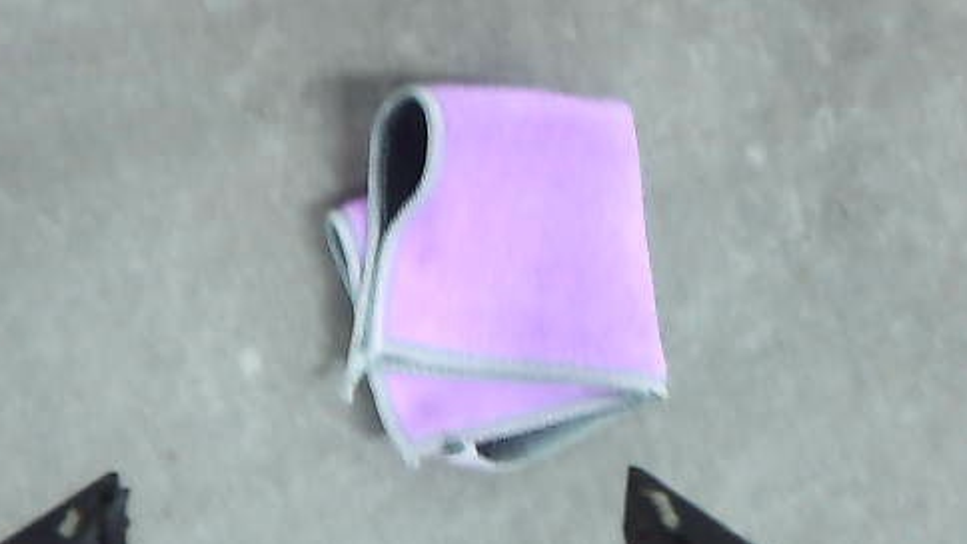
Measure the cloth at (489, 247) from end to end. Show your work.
True size ~ 14.4 cm
Endpoints: (469, 87), (516, 463)
Apparent size = sqrt((516 - 469)**2 + (463 - 87)**2) = 379 px
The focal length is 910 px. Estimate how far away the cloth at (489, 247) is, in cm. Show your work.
Depth = focal length * true size / apparent size = 910 * 14.4 / 379 = 34.6 cm
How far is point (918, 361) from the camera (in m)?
0.441
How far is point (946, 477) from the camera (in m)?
0.439
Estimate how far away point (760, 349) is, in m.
0.412
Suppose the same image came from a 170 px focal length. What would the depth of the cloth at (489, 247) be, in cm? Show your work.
Depth = focal length * true size / apparent size = 170 * 14.4 / 379 = 6.5 cm
